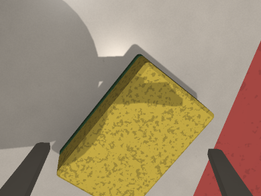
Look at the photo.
- Is the fingertip distance to the sponge shorter than 0.02 meters?
1) No
2) Yes
- 1
